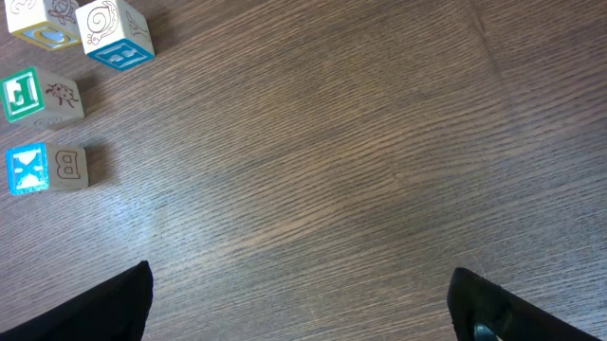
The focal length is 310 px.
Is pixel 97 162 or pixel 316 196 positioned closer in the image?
pixel 316 196

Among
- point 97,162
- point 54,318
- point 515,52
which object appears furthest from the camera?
point 97,162

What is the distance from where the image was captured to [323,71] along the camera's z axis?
197 mm

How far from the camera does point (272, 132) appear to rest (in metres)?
0.200

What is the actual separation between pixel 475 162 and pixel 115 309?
0.186 m

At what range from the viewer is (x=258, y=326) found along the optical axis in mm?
195

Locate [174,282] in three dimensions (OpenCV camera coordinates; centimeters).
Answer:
(-8.5, 7.6, 20.5)

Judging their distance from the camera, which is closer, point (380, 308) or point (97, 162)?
point (380, 308)

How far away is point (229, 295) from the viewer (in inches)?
7.83

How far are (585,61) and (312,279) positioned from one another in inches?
8.00

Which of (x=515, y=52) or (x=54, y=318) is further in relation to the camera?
(x=515, y=52)

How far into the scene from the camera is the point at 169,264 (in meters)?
0.206

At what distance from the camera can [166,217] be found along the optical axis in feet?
0.683

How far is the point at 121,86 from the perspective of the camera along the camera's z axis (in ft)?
0.717

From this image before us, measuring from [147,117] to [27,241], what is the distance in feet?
0.427

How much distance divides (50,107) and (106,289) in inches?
7.19

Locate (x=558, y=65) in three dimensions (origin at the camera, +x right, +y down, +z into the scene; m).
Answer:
(0.148, -0.060, 0.176)

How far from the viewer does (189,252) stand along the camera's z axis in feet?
0.670

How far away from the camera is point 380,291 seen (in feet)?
0.605

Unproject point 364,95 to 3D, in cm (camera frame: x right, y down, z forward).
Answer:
(4.0, -4.6, 19.2)

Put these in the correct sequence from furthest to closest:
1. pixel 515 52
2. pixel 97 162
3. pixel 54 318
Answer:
pixel 97 162, pixel 515 52, pixel 54 318

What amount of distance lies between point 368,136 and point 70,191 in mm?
214

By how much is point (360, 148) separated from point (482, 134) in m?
0.071
